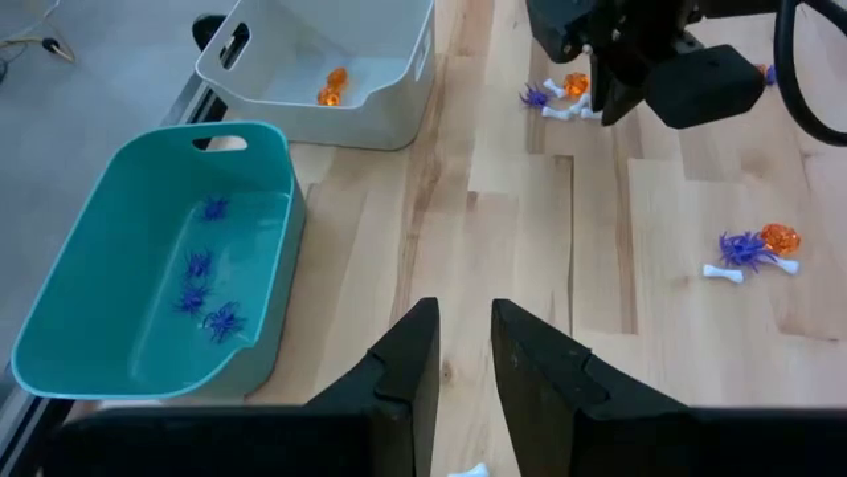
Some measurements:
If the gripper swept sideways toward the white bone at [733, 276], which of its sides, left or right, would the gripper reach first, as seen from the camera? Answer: left
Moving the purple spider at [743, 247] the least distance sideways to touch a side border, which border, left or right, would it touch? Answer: right
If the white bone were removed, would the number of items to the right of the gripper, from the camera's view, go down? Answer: yes
